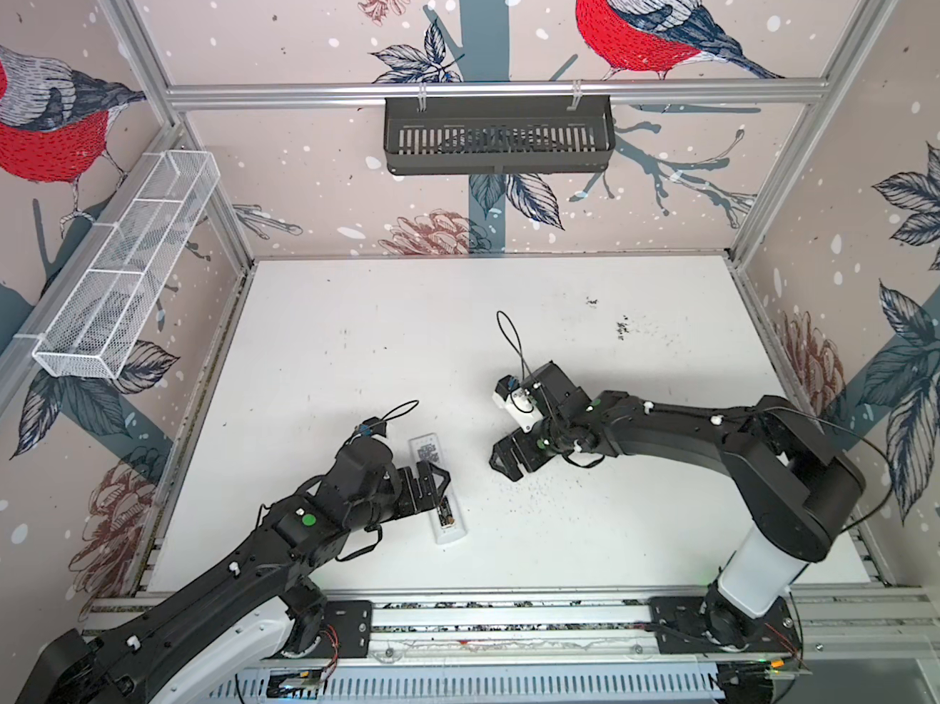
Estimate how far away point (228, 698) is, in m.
0.704
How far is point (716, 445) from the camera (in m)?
0.513
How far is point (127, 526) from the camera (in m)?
0.867
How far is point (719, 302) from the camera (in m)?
1.161
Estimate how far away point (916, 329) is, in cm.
76.2
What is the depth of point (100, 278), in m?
0.762
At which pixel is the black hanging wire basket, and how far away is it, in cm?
(421, 134), 97.9 cm
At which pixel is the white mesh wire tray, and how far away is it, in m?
(92, 332), 0.722 m
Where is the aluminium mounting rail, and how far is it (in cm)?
(884, 626), 75.0 cm
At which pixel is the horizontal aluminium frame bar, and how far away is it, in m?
(771, 93), 0.959 m
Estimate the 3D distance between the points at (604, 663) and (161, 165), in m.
1.071
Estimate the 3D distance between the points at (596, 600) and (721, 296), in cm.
71.4
